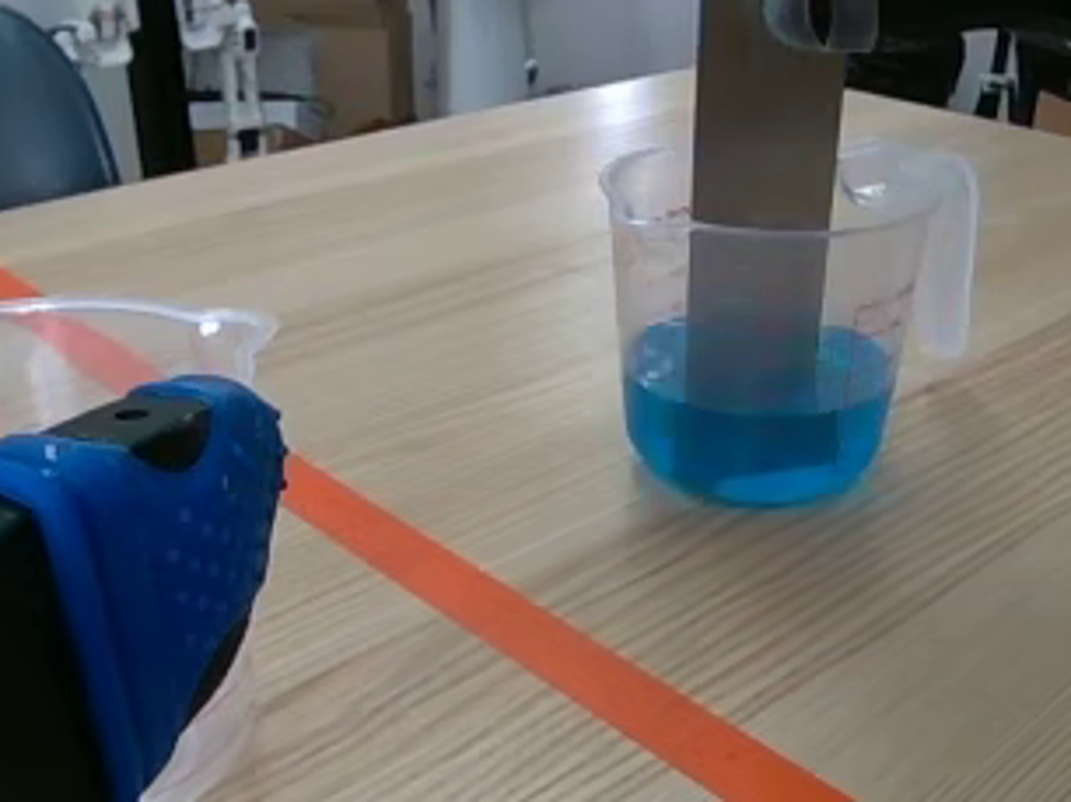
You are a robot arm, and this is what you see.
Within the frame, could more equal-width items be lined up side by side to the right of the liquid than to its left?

No.

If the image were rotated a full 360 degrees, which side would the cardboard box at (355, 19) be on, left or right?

Left.

